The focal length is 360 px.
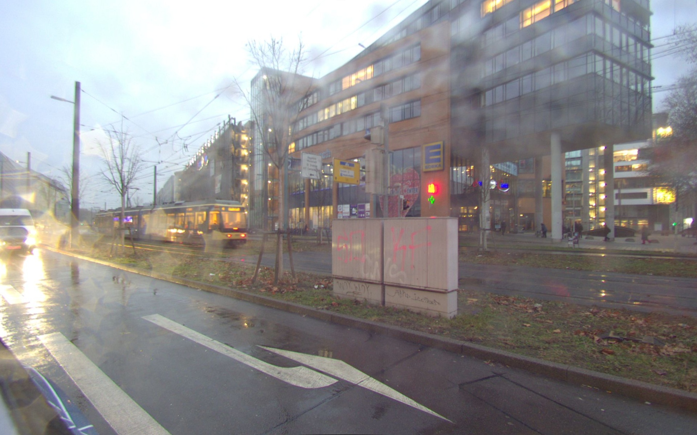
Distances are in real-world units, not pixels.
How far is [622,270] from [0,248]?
27.1 m

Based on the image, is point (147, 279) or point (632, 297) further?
point (147, 279)

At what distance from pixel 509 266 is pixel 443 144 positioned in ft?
88.1

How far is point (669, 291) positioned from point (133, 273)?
14181 millimetres

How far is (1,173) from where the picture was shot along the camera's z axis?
2453 inches

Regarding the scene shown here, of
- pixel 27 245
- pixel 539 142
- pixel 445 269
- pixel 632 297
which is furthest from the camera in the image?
pixel 539 142

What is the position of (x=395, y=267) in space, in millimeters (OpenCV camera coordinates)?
(849, 798, 5808)

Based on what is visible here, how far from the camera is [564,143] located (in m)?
37.4

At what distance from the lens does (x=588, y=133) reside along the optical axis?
3358cm

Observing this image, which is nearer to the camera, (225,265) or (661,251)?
(225,265)

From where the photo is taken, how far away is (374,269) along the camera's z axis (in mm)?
6114

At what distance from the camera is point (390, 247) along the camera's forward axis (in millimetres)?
5905

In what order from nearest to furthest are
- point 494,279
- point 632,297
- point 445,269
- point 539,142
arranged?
point 445,269, point 632,297, point 494,279, point 539,142

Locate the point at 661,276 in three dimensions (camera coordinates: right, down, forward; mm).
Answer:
(10188, 1855, 11570)

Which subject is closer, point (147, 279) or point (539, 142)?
point (147, 279)

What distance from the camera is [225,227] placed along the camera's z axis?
2373 cm

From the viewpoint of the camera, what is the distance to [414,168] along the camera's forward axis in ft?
139

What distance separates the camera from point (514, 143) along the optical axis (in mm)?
37676

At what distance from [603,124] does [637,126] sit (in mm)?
5704

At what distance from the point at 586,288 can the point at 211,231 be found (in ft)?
71.0

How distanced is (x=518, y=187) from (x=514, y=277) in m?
61.4

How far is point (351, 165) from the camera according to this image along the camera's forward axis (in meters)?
34.3

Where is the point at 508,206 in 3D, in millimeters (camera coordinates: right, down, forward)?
(20006, -1133, 43915)
